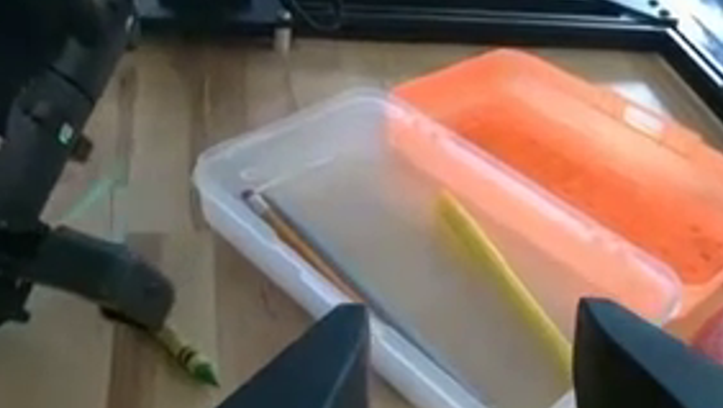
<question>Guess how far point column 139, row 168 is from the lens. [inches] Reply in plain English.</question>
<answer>About 18.2in from the camera.</answer>
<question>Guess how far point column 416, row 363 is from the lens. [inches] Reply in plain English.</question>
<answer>About 13.6in from the camera.</answer>
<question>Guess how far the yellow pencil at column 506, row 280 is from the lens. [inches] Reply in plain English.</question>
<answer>About 16.2in from the camera.</answer>
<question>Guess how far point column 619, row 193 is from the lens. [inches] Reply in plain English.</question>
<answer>About 19.2in from the camera.</answer>
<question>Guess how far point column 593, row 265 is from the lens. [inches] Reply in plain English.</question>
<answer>About 16.3in from the camera.</answer>
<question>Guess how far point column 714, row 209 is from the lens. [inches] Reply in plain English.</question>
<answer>About 18.5in from the camera.</answer>
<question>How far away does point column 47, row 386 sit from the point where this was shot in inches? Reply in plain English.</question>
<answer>I'd say 13.4in.</answer>
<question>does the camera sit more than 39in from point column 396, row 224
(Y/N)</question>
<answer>N</answer>
